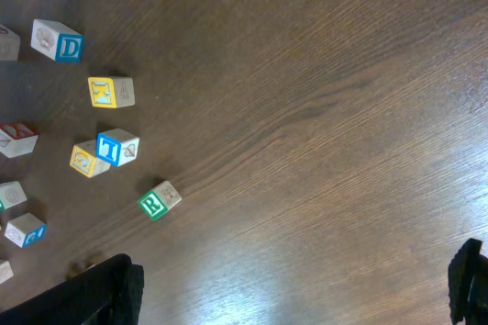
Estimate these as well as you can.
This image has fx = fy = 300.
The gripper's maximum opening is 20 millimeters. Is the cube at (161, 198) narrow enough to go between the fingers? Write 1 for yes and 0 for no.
0
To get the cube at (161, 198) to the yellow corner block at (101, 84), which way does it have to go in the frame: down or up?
Up.
